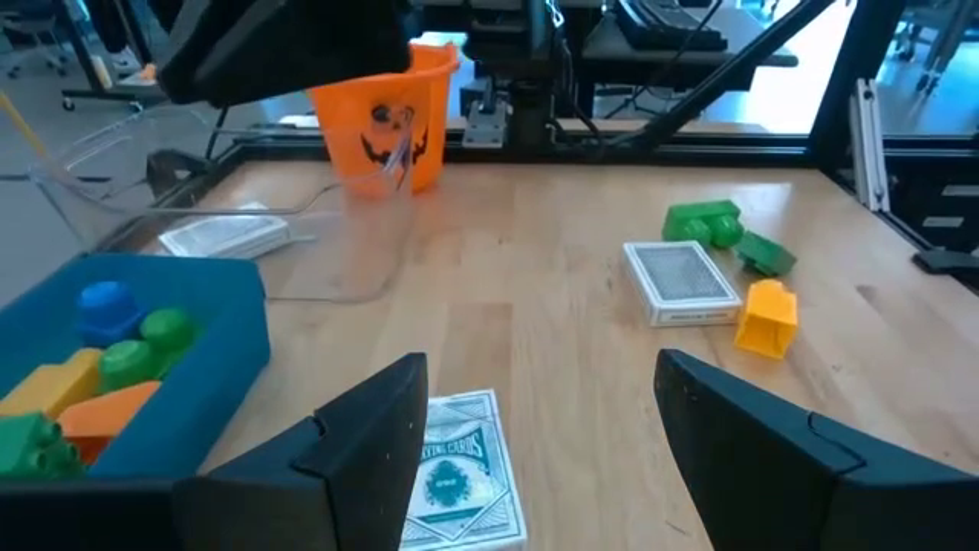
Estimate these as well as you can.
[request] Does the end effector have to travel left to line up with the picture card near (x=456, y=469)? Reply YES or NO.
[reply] YES
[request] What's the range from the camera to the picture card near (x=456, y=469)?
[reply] 9.7 in
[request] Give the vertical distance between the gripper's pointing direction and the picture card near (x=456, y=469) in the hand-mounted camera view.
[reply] 4.6 in down
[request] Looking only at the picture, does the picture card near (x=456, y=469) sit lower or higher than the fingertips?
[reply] lower
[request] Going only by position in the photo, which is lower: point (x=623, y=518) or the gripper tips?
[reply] point (x=623, y=518)
